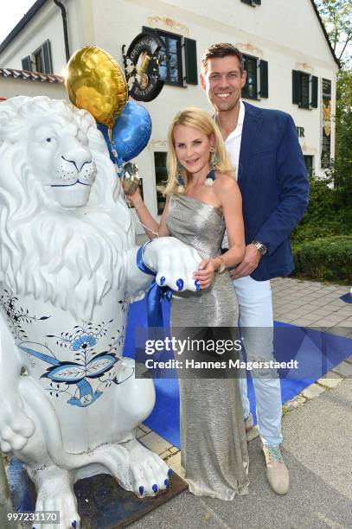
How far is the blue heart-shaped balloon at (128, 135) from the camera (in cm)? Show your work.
Edge pixels: (107, 149), (150, 115)
Real size: about 26.3 cm
Apparent size = sqrt((150 - 107)^2 + (149 - 115)^2) = 55 px
Focal length: about 410 px
Distance from the camera = focal length * real size / apparent size = 410 * 26.3 / 55 = 196.1 cm
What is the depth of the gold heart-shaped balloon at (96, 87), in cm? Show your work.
Edge pixels: (96, 47), (96, 123)
Real size: about 33.1 cm
Apparent size = 123 - 47 = 76 px
Distance from the camera = focal length * real size / apparent size = 410 * 33.1 / 76 = 178.6 cm
